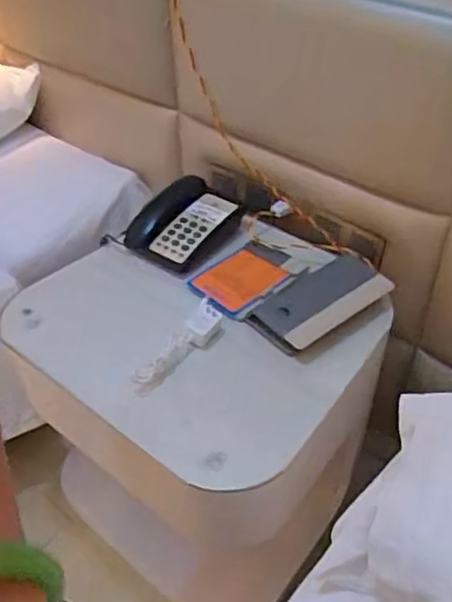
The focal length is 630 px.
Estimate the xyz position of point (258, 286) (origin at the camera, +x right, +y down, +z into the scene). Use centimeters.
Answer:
(5.7, -2.4, 114.4)

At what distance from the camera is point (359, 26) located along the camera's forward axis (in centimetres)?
110.5

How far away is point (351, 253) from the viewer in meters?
1.193

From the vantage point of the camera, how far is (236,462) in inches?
35.14

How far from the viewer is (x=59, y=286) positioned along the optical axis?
3.918ft

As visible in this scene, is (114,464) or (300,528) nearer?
(114,464)

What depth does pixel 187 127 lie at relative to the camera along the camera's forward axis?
1381mm

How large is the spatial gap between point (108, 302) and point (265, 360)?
31.2cm

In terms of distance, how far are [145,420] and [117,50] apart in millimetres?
895

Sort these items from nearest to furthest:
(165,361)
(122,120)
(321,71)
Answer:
(165,361) < (321,71) < (122,120)

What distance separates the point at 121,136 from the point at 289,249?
570 mm

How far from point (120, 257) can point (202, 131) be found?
337 millimetres

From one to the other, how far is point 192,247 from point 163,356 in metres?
0.297

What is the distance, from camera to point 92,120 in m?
1.577

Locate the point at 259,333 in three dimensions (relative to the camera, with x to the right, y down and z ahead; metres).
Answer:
(0.056, 0.055, 1.055)

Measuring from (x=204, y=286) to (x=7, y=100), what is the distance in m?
0.907

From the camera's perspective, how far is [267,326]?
1061 millimetres

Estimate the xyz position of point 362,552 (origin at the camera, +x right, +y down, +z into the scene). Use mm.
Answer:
(167, 308, 757)

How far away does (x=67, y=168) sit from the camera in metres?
1.653

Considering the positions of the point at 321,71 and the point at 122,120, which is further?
the point at 122,120

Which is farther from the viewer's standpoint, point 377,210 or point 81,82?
point 81,82

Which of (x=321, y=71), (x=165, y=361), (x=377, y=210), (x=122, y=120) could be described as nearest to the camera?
(x=165, y=361)

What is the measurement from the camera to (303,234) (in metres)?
1.257
